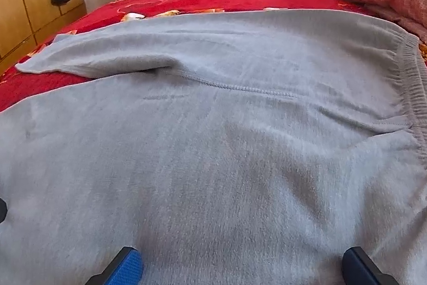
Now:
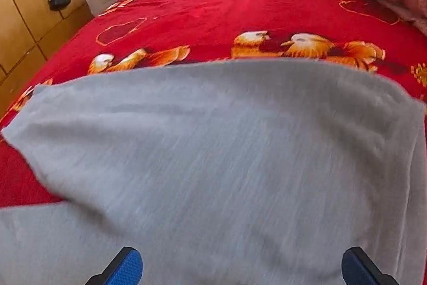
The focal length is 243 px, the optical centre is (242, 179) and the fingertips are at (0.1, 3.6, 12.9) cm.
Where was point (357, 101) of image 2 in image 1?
[370, 33]
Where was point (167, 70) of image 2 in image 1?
[211, 14]
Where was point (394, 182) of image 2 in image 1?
[408, 73]
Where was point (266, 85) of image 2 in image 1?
[299, 27]
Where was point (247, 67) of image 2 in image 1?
[283, 14]
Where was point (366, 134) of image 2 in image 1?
[380, 50]
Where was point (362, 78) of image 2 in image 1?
[374, 21]
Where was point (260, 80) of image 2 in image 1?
[294, 24]
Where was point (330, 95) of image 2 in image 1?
[350, 31]
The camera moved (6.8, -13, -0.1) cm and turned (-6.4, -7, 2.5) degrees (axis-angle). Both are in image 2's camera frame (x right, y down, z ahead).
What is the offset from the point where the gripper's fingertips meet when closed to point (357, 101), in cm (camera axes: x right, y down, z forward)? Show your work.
Match in image 1: (370, 33)
Lens distortion: too large to triangulate
Depth: about 17.1 cm
Right of the camera: about 9.1 cm
Down from the camera: about -6.2 cm
Offset = (right, down, depth) - fingertips = (9.1, -6.2, 17.1) - (0.1, 3.6, 12.9) = (9.0, -9.8, 4.2) cm
Between the fingers? no
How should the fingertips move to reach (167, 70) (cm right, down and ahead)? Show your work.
Match in image 1: (211, 14)
Lens distortion: too large to triangulate
Depth: about 26.5 cm
Right of the camera: about -9.2 cm
Down from the camera: about -13.3 cm
Offset = (right, down, depth) - fingertips = (-9.2, -13.3, 26.5) - (0.1, 3.6, 12.9) = (-9.3, -16.9, 13.6) cm
Between the fingers? no
